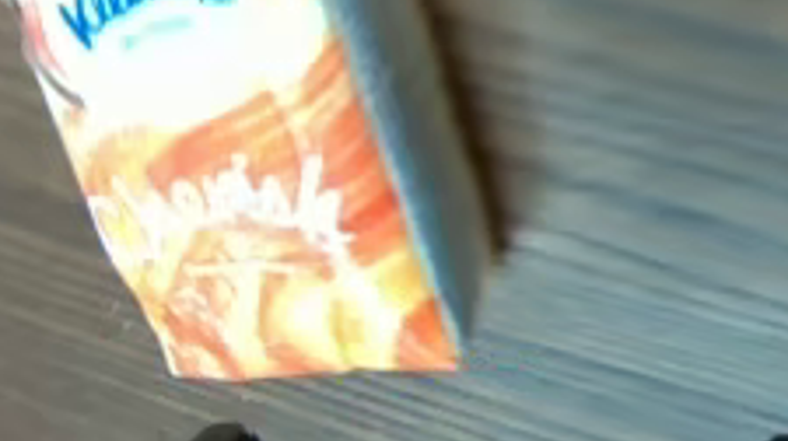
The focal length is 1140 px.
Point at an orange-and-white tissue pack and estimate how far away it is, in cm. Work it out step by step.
Pixel: (215, 1)
Opposite edges: (85, 192), (441, 88)
Size in pixels = sqrt((441 - 85)^2 + (192 - 88)^2) = 371 px
True size: about 5.3 cm
Distance from the camera = focal length * true size / size in pixels = 1140 * 5.3 / 371 = 16.3 cm
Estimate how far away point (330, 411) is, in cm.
21.3
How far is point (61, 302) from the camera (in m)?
0.222
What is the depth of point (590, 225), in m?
0.181
